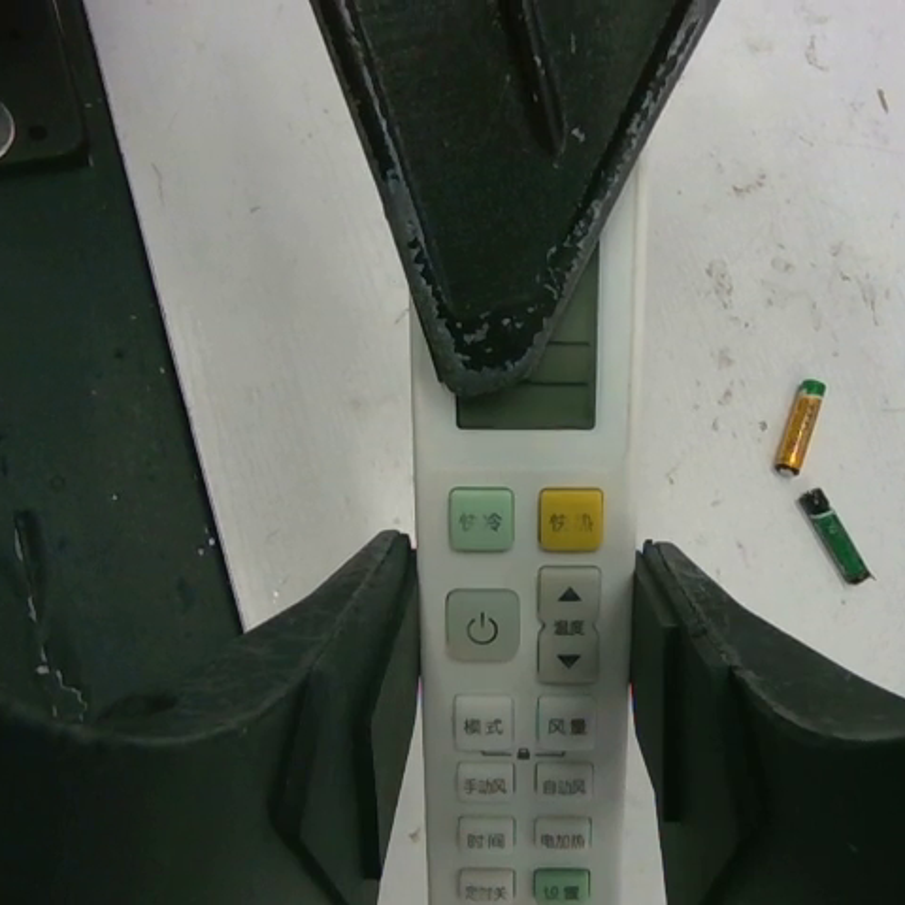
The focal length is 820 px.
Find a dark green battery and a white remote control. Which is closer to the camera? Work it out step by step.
Dark green battery: at (815, 504), depth ≈ 34.4 cm
White remote control: at (521, 451), depth ≈ 12.5 cm
Compare the depths: 12.5 < 34.4
Closer to the camera: white remote control
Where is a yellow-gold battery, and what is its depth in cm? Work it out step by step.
Pixel: (809, 394)
Edge pixels: (785, 474), (813, 378)
Apparent size = sqrt((813 - 785)^2 + (474 - 378)^2) = 100 px
True size ≈ 4.5 cm
Depth = focal length * true size / apparent size = 820 * 4.5 / 100 = 36.9 cm
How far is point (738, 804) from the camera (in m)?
0.076
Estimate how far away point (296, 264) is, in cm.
31.8
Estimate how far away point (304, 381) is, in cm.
31.0
